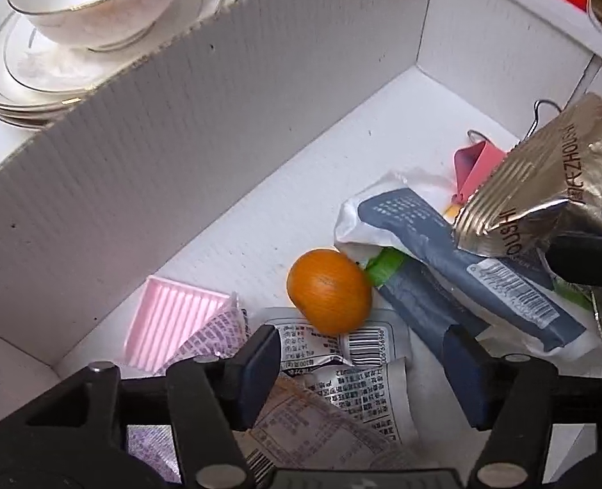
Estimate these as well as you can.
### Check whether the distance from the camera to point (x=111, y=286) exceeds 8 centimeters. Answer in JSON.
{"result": true}

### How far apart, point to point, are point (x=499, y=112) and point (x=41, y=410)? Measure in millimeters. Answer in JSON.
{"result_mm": 275}

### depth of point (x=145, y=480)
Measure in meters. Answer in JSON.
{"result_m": 0.060}

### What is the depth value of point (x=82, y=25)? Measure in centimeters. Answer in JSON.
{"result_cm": 21.7}

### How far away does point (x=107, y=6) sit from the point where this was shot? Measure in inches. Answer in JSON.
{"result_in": 8.2}

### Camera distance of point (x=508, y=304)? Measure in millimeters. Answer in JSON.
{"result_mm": 141}

